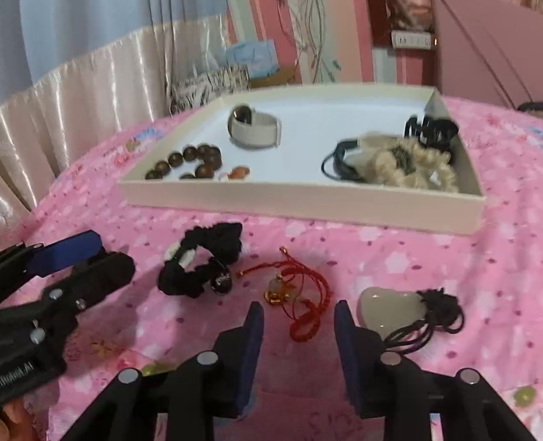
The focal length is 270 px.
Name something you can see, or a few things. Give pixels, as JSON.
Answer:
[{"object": "red cord charm", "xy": [297, 296]}]

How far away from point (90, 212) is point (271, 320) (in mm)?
289

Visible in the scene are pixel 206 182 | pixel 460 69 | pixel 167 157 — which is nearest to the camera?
pixel 206 182

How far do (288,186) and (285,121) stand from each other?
7.46 inches

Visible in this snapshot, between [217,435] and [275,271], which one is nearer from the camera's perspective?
[217,435]

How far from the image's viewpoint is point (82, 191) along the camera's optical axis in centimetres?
34.5

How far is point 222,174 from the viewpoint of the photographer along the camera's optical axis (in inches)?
10.55

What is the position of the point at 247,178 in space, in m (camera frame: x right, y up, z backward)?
(-0.023, 0.040, -0.253)

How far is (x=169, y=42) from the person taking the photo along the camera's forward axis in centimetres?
62.7

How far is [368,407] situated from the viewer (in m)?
0.055

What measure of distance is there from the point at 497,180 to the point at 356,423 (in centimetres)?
21.8

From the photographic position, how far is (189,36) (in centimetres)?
76.9

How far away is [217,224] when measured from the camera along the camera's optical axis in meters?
0.192

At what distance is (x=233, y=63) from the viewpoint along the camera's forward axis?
940 millimetres

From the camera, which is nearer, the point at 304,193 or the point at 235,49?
the point at 304,193

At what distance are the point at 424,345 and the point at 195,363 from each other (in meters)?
0.107

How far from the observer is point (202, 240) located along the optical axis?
18.8cm

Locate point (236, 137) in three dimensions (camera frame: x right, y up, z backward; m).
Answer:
(-0.040, 0.093, -0.291)
